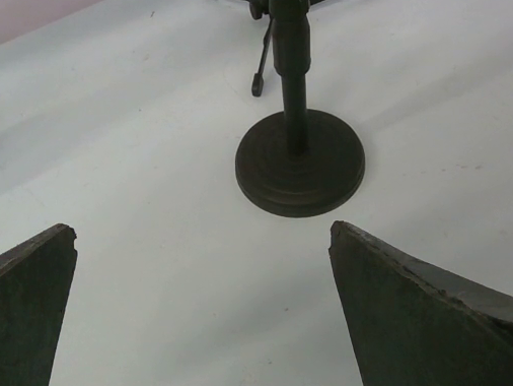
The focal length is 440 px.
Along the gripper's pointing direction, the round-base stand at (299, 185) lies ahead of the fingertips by 14.2 centimeters.
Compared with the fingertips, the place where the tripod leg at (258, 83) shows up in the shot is higher.
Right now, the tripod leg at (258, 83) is 32.0 centimeters from the gripper tips.
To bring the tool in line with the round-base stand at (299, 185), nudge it right.
